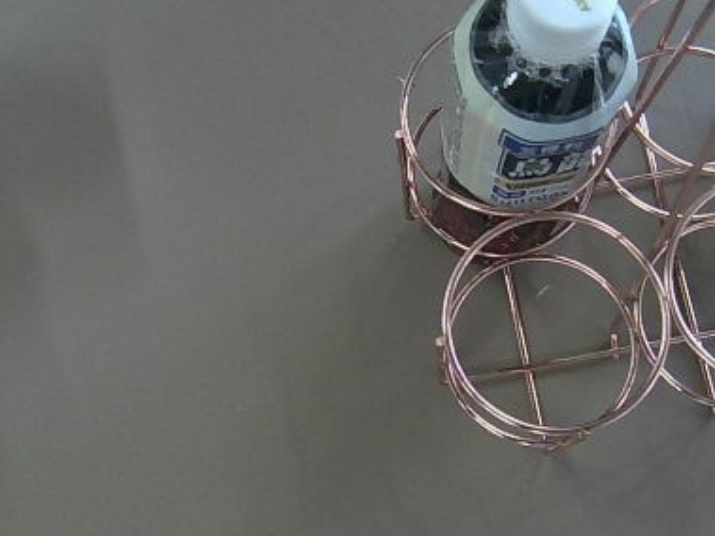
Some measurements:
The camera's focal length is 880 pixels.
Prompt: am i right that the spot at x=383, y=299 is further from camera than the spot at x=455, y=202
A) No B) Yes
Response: B

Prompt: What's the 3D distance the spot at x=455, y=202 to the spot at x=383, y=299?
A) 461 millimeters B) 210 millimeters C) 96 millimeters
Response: C

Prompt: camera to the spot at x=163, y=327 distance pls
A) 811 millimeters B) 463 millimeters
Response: B

